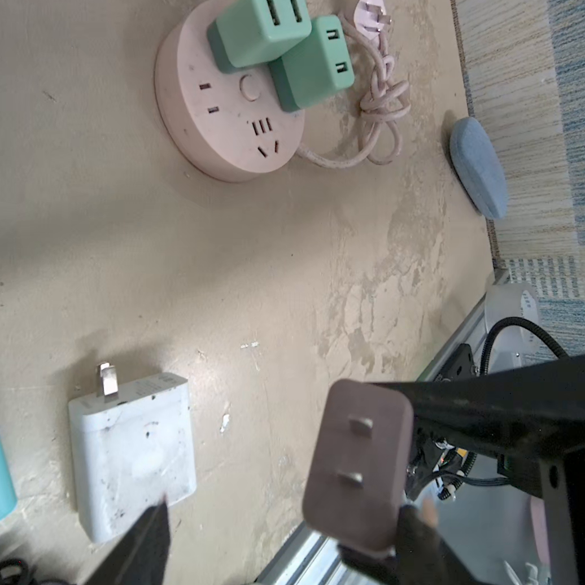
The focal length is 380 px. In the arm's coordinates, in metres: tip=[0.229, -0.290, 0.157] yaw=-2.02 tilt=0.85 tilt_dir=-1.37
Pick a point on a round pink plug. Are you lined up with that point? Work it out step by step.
Round pink plug: pixel (373, 16)
Spot straight below the gripper: (110, 365)
Error right in the image ≈ 0.234 m
Error up in the image ≈ 0.266 m
Image right, in the arm's axes = (cos(yaw), sin(yaw)) = (cos(-2.02), sin(-2.02)) = (-0.434, -0.901)
Image up, in the arm's axes = (-sin(yaw), cos(yaw)) = (0.901, -0.434)
Move = error right · image right + error up · image up = 0.234 · (-0.434, -0.901) + 0.266 · (0.901, -0.434) = (0.138, -0.326) m
Target = tip + move = (0.229, -0.290) + (0.138, -0.326) = (0.367, -0.616) m
Distance to move = √(0.138² + (-0.326)²) = 0.354 m
Lined up (within 0.02 m)? 0.354 ≥ 0.02, so no
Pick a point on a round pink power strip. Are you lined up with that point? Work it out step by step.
Round pink power strip: pixel (226, 101)
Spot straight below the gripper: (110, 365)
Error right in the image ≈ 0.062 m
Error up in the image ≈ 0.141 m
Image right, in the arm's axes = (cos(yaw), sin(yaw)) = (cos(-2.02), sin(-2.02)) = (-0.434, -0.901)
Image up, in the arm's axes = (-sin(yaw), cos(yaw)) = (0.901, -0.434)
Move = error right · image right + error up · image up = 0.062 · (-0.434, -0.901) + 0.141 · (0.901, -0.434) = (0.100, -0.117) m
Target = tip + move = (0.229, -0.290) + (0.100, -0.117) = (0.329, -0.407) m
Distance to move = √(0.100² + (-0.117)²) = 0.154 m
Lined up (within 0.02 m)? 0.154 ≥ 0.02, so no
